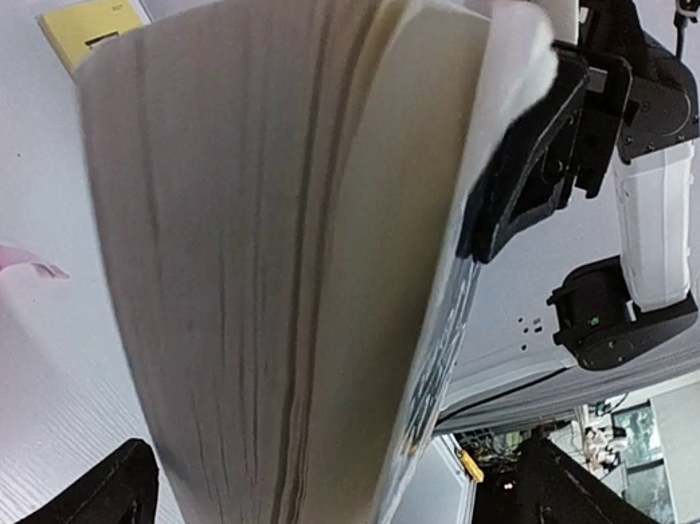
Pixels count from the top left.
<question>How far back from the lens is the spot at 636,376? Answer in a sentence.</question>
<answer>It's about 640 millimeters away.</answer>
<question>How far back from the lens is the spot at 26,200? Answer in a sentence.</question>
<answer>It's about 339 millimeters away.</answer>
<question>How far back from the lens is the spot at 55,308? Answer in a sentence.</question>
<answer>It's about 342 millimeters away.</answer>
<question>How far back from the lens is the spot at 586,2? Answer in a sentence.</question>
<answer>It's about 193 millimeters away.</answer>
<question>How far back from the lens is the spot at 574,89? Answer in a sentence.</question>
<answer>It's about 140 millimeters away.</answer>
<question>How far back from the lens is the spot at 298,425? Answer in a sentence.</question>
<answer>It's about 73 millimeters away.</answer>
